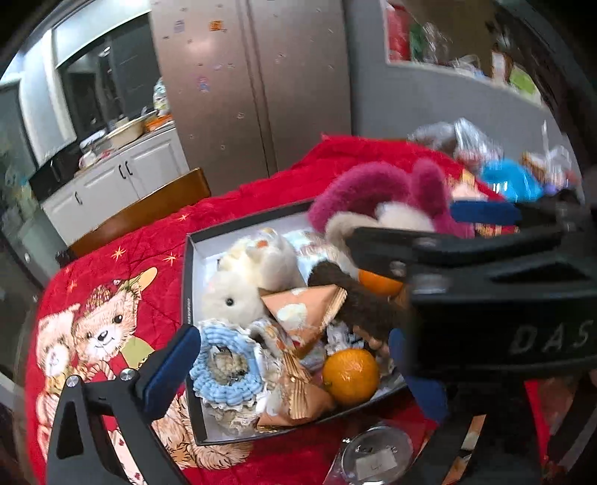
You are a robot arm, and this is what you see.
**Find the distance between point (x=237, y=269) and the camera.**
I'd say 17.4 cm.

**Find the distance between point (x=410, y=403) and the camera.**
I'd say 13.0 cm.

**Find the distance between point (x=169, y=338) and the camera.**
I'd say 19.1 cm.

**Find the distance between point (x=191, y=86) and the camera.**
I'd say 71.2 cm.

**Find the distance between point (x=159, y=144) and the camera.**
I'd say 114.1 cm.

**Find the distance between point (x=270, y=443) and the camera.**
I'd say 12.5 cm.

